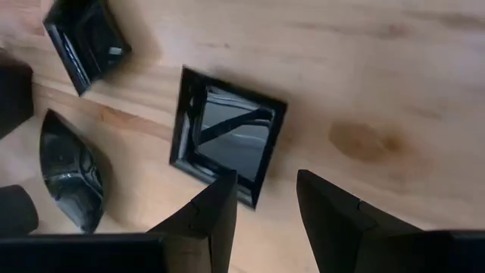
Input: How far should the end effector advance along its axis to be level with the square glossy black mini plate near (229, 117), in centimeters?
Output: 3.7 cm
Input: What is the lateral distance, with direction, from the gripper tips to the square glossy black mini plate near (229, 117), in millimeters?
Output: left 20 mm
